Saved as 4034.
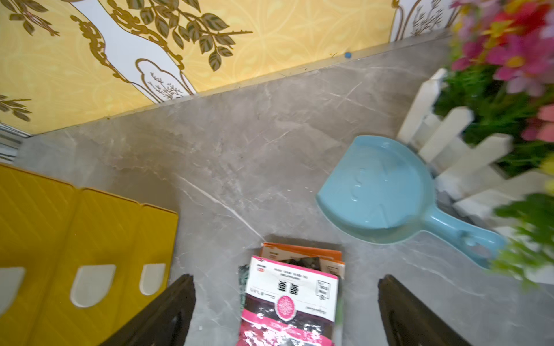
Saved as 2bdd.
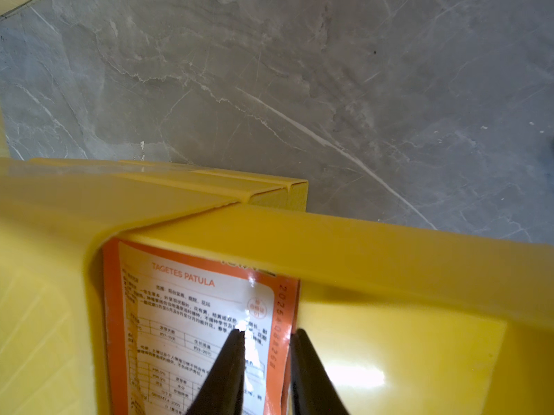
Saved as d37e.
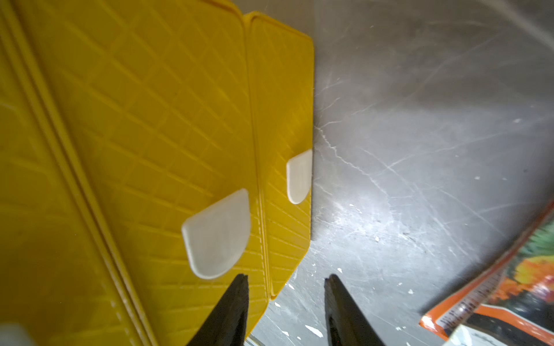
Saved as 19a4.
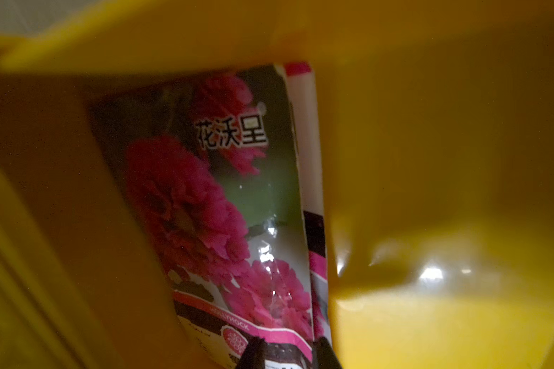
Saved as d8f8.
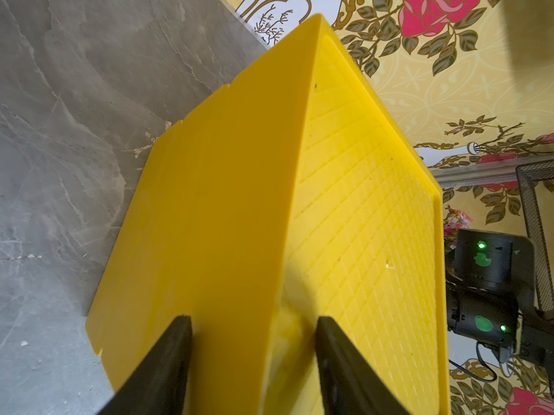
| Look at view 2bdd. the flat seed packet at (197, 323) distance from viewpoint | 11.6 cm |
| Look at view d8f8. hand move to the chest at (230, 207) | left by 0.8 cm, up by 3.1 cm, forward by 3.6 cm |
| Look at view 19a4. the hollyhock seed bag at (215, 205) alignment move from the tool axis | left by 2.8 cm, up by 4.5 cm |
